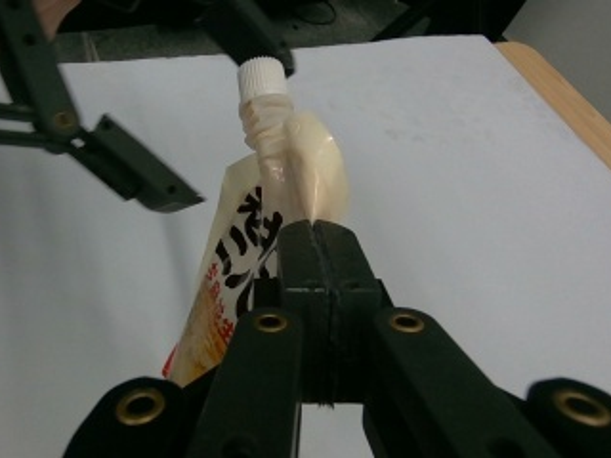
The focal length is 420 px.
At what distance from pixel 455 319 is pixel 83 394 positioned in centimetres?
21.6

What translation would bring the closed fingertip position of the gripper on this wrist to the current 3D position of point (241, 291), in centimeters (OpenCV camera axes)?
(-2.1, 1.4, 2.0)

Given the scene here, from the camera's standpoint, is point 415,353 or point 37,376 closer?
point 415,353

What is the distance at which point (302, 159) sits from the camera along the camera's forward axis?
100 millimetres

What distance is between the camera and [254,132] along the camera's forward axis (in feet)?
0.41

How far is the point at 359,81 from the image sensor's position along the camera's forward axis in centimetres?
38.0

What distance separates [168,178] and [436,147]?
0.876 ft

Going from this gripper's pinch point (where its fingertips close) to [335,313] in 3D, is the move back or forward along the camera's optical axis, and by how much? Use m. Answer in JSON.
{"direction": "back", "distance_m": 0.036}

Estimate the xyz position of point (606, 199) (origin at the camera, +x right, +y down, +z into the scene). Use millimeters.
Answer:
(245, -24, 355)

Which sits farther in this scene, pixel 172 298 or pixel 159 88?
pixel 159 88

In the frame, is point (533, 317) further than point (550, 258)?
No

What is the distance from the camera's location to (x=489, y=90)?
1.342 feet

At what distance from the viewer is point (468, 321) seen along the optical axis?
0.27m

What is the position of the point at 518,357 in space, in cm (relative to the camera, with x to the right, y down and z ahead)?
(12.8, 7.8, 26.0)

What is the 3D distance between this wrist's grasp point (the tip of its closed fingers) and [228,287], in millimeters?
43

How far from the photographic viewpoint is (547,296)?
28.9 cm

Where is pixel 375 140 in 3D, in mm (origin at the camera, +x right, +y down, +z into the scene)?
(56, -72, 341)

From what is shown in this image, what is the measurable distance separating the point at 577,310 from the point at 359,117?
0.692ft

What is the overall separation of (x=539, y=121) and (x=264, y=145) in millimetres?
366

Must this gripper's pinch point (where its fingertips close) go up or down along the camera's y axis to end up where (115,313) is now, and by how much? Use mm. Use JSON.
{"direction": "down", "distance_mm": 41}

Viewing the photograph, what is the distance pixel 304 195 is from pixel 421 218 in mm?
222

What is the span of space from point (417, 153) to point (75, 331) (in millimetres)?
274

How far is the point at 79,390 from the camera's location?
0.652 ft

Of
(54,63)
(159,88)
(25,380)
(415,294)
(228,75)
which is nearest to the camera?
(54,63)

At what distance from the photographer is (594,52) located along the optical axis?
128.5cm

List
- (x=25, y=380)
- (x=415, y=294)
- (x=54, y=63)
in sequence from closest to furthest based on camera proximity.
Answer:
(x=54, y=63) < (x=25, y=380) < (x=415, y=294)

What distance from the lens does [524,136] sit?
14.94 inches
